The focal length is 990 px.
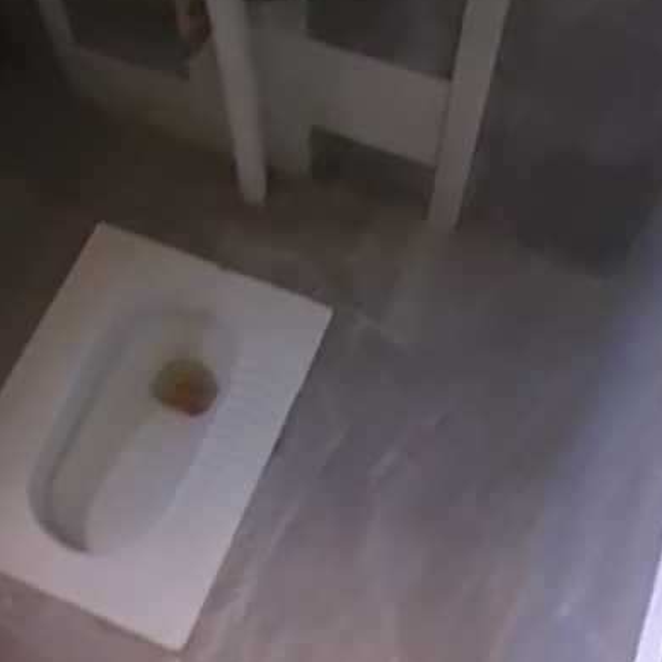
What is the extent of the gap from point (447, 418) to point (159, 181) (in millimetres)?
627

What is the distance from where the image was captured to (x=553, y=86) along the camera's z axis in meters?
1.216

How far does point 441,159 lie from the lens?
55.51 inches

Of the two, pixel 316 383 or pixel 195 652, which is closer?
pixel 195 652

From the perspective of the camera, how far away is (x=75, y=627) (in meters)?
1.378

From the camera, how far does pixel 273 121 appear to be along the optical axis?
1.411 metres

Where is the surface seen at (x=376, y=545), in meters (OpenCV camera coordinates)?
(0.062, 0.295, 1.387)

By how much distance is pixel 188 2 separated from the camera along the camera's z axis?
4.086 ft

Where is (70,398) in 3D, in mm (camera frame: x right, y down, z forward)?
(-390, 101, 1487)

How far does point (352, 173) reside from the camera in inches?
57.97

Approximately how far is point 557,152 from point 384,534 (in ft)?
1.870

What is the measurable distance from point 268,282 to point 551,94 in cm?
54.4

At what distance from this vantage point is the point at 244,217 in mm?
1539

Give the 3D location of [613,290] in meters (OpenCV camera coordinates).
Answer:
(0.379, -0.054, 1.337)

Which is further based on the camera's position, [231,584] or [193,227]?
[193,227]

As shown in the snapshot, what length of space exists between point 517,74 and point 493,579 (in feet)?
2.187

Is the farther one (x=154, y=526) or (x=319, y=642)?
(x=154, y=526)

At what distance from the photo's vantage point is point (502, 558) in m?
1.361

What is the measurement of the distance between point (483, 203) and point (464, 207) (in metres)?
0.034

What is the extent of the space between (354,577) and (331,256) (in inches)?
19.01

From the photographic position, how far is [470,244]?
1.465 m
